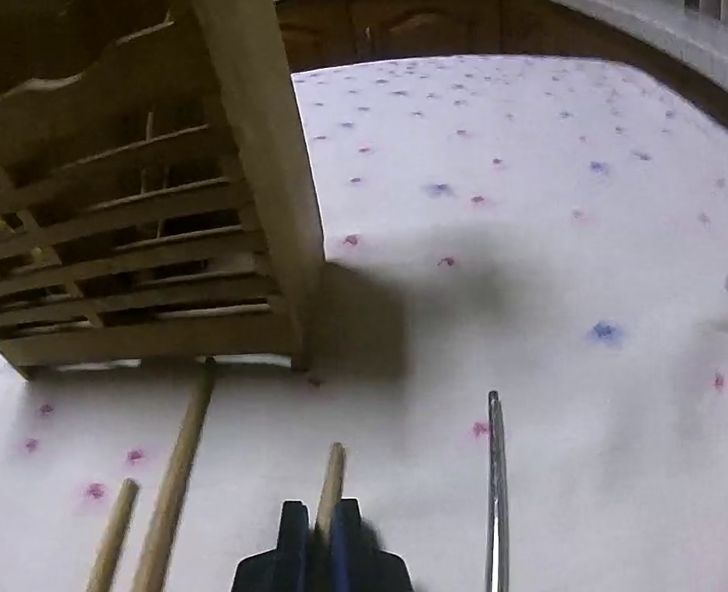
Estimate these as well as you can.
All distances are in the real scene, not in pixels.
1. How long would a straight line from pixel (69, 165) to pixel (141, 563) be?
11.6 cm
2. What's the camera depth reading for pixel (428, 269)?
19.2 cm
3. Give the depth of pixel (690, 177) relative to the camera.
23.5 cm
4. Give me the depth of pixel (69, 165).
11.0 cm
5. Farther one, pixel (135, 385) or pixel (36, 102)?
pixel (135, 385)
6. From the camera, how far is pixel (573, 408)?
13.7 cm
